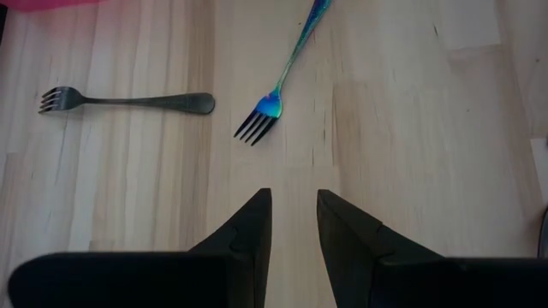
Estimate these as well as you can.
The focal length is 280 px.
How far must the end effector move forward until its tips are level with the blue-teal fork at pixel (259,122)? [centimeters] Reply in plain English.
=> Along the gripper's pointing direction, the blue-teal fork at pixel (259,122) lies ahead of the fingertips by 14 cm.
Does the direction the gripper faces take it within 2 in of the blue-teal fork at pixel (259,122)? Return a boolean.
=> True
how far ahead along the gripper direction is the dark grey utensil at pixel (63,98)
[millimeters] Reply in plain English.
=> Projected onto the approach axis, the distance from the fingertips to the dark grey utensil at pixel (63,98) comes to 185 mm.
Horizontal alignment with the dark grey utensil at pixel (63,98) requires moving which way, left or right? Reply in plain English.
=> To reach the dark grey utensil at pixel (63,98), the hand has to go left.
